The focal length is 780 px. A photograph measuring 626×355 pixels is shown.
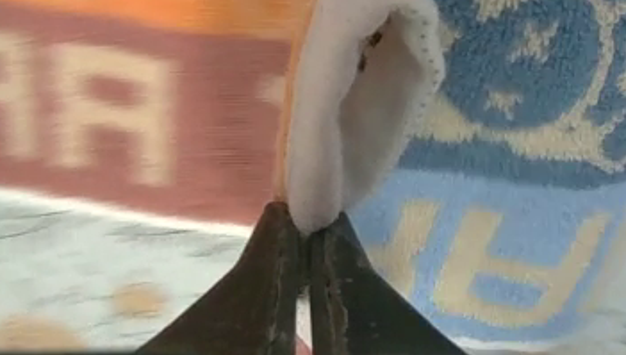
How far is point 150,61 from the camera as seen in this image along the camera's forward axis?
0.205 m

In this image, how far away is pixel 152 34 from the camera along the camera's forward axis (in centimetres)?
20.1

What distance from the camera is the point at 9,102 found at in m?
0.216

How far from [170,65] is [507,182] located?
0.096m

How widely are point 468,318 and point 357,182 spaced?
0.069m

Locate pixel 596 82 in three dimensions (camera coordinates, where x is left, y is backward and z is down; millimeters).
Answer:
(-53, -144, -18)

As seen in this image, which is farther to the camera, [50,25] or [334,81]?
[50,25]

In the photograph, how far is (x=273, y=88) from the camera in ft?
0.682

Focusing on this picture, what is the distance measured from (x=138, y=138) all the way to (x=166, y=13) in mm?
39

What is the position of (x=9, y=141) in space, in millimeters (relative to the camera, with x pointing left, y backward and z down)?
(88, -225, -11)

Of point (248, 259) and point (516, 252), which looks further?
point (516, 252)

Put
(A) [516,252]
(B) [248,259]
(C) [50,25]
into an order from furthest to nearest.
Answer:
(C) [50,25] > (A) [516,252] > (B) [248,259]

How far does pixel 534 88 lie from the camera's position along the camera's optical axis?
14.4 centimetres

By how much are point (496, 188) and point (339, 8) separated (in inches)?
2.54

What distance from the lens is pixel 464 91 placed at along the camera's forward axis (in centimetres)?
14.3

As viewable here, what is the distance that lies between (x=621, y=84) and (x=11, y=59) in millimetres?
155

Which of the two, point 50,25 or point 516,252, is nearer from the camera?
point 516,252

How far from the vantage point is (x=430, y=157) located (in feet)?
0.504

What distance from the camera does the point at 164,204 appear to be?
9.03 inches

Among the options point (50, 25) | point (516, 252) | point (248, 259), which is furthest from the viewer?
point (50, 25)

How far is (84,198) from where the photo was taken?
0.231m

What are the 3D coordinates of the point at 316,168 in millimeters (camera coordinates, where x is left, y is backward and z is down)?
(-1, -124, -2)

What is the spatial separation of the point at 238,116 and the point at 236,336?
0.442ft
